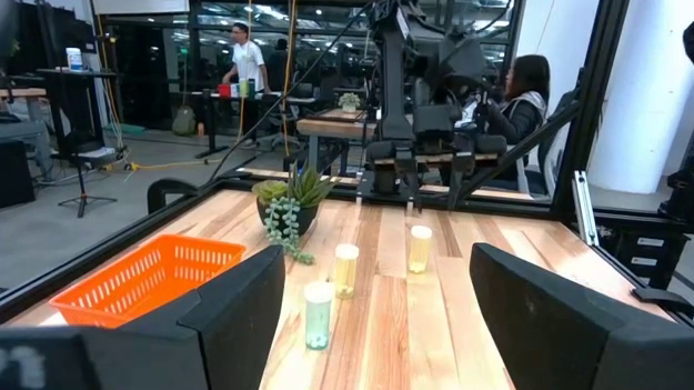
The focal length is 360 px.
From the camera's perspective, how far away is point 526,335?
7.8cm

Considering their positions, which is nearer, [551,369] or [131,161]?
[551,369]

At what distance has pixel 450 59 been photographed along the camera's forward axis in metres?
0.459

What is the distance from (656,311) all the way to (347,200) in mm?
531

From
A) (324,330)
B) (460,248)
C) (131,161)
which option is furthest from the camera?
(131,161)

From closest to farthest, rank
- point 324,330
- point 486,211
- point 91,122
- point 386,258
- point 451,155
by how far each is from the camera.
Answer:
1. point 324,330
2. point 451,155
3. point 386,258
4. point 486,211
5. point 91,122

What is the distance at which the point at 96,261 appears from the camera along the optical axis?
0.461 m

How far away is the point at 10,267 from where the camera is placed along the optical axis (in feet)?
6.078

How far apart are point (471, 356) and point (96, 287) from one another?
0.373m

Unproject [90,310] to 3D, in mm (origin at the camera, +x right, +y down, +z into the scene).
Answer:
(-221, 100, 307)

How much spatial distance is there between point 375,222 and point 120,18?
4565 millimetres

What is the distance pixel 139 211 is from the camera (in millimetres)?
2658

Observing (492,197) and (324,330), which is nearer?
(324,330)

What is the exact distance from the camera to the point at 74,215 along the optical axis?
2.523 m

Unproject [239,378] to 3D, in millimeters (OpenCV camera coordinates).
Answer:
(-22, 38, 74)

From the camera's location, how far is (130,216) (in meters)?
2.562

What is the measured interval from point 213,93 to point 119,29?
1.364 m

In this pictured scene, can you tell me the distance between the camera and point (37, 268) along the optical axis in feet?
6.128

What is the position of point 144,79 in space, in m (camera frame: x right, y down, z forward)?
(-2.298, -1.314, 4.086)

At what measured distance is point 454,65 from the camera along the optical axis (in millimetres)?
458

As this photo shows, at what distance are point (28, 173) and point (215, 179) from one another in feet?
9.201

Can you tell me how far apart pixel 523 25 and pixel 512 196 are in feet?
10.897

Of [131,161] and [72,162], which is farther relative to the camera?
[131,161]
